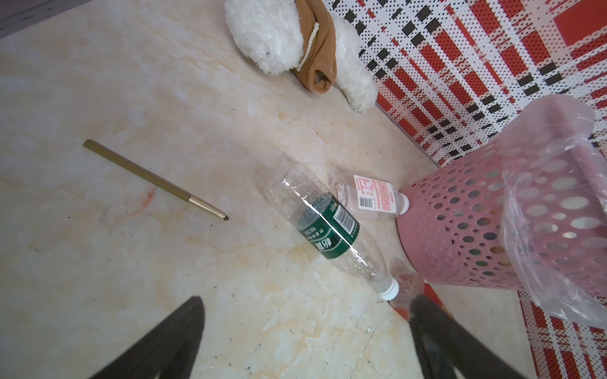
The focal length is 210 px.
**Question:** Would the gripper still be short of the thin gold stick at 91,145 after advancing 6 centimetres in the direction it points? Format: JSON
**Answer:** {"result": true}

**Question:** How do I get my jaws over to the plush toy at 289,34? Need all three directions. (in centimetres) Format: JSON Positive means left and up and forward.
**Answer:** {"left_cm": 2.3, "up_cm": 13.1, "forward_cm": 28.9}

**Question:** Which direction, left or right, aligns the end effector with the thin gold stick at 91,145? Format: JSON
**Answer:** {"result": "left"}

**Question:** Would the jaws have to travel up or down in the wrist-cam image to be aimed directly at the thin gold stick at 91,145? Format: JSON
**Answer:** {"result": "up"}

